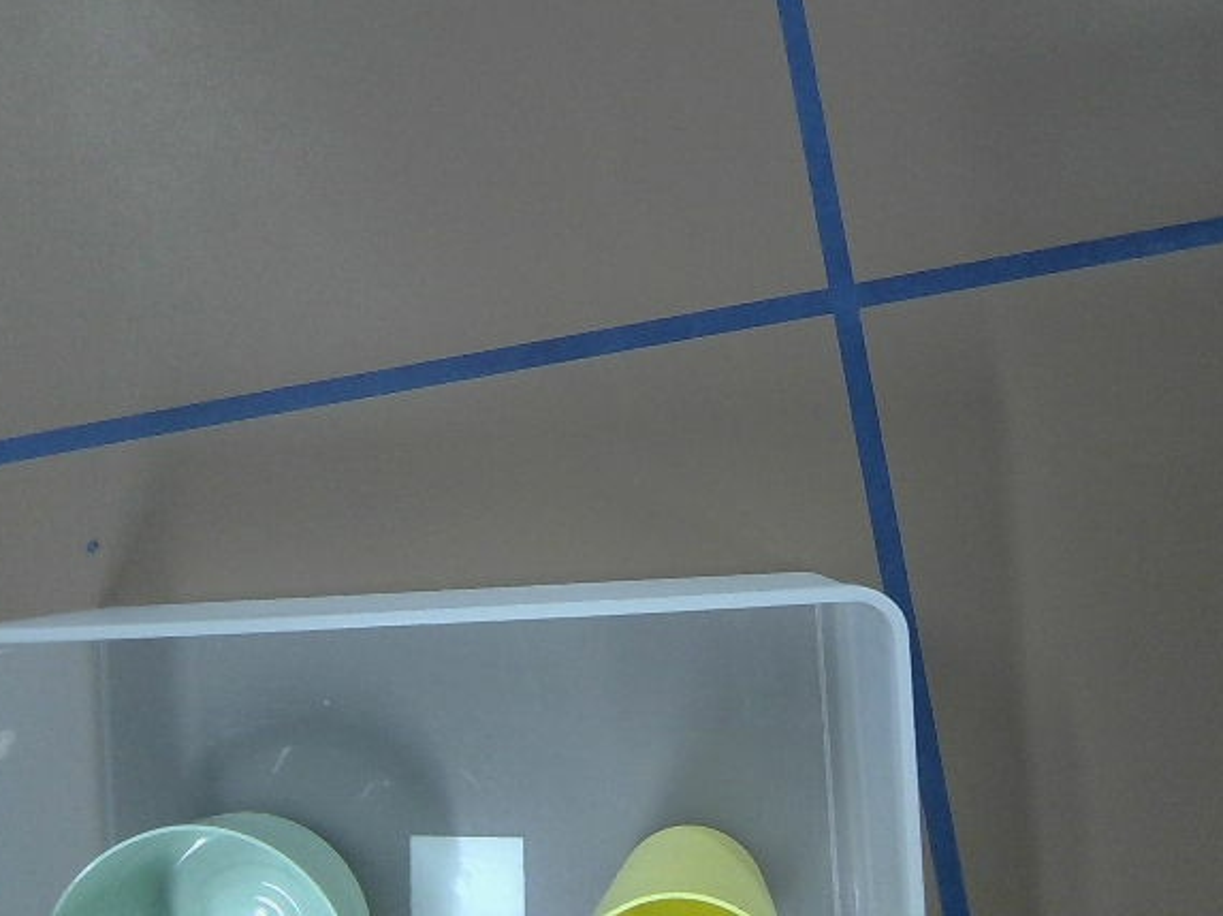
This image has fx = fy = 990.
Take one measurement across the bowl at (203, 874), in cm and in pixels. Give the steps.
Physical span ≈ 9.2 cm
Edge pixels: (88, 864), (346, 864)
Span in pixels = 346 - 88 = 258 px
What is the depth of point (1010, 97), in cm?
38.2
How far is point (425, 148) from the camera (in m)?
0.398
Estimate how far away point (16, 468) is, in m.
0.406
